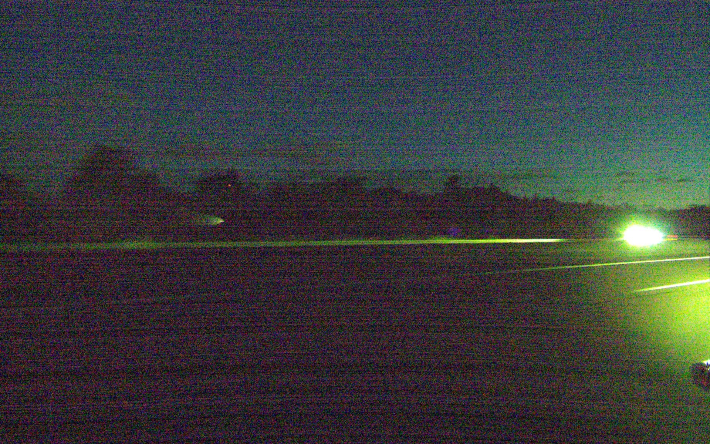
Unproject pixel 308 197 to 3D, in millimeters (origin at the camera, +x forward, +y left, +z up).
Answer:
(34452, 4685, 2521)

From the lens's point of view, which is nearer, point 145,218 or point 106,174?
point 145,218

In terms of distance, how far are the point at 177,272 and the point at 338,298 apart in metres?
4.42

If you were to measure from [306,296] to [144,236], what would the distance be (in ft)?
78.1

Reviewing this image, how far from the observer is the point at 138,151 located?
72096 millimetres

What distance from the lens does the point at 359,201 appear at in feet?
122

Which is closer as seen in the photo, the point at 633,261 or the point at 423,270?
the point at 423,270

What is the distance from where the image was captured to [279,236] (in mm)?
31673

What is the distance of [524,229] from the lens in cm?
4971

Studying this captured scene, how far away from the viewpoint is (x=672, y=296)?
313 inches

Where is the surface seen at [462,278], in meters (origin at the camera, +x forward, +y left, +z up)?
(9.94, -2.87, -1.42)

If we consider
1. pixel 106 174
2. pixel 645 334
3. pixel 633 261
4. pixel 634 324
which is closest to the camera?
pixel 645 334

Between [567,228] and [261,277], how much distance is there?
58038mm

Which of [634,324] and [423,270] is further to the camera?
[423,270]

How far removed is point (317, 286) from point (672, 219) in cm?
9703

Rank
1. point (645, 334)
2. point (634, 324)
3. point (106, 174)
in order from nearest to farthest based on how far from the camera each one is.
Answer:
point (645, 334)
point (634, 324)
point (106, 174)

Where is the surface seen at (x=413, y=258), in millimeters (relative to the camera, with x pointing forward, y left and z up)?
(12732, -1952, -1132)

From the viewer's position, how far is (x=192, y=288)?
7.93 m

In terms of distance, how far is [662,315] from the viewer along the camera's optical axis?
20.1 feet

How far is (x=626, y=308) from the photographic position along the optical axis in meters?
6.67

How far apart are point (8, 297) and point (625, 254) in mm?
25122

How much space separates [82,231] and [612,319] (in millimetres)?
29933

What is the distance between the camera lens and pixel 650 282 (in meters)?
10.00
